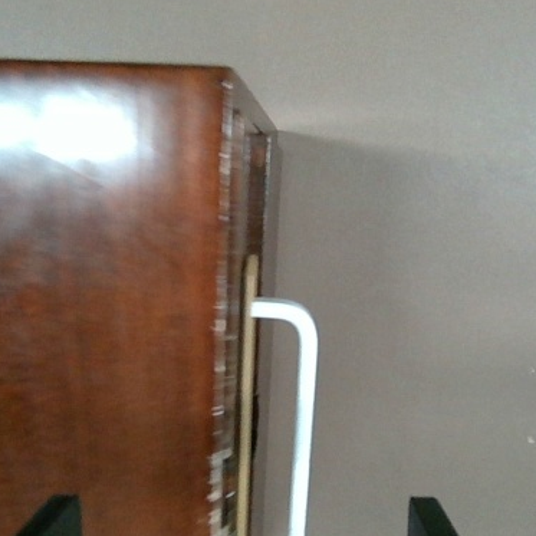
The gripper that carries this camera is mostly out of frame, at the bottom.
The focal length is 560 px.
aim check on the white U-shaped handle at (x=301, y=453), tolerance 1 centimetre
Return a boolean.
False
